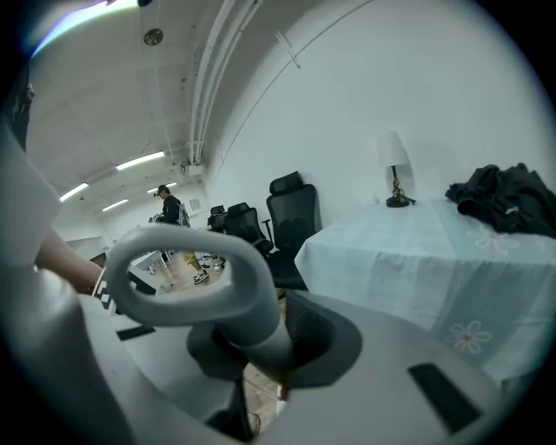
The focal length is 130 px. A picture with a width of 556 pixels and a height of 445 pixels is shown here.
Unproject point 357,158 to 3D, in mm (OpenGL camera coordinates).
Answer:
(510, 420, -727)

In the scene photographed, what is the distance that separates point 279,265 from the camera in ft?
3.43

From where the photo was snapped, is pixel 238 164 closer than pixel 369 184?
No

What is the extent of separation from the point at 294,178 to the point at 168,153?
362.5cm

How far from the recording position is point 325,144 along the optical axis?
0.86 m

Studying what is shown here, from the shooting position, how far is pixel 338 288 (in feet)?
1.37

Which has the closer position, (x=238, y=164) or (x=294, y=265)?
(x=294, y=265)

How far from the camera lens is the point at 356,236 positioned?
1.325ft

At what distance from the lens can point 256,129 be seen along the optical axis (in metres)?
1.37

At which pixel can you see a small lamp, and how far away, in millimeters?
(393,163), 480 millimeters

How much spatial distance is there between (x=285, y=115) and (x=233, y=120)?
1.18 metres

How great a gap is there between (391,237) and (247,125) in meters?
1.93

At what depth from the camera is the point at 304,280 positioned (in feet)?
1.85

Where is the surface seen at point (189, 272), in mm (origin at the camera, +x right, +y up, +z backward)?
(-2073, -1146, -2609)

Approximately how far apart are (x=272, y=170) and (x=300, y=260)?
3.803ft

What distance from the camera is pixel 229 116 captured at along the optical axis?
1726 millimetres

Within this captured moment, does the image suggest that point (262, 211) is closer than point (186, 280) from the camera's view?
Yes

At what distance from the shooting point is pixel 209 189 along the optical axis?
3364mm
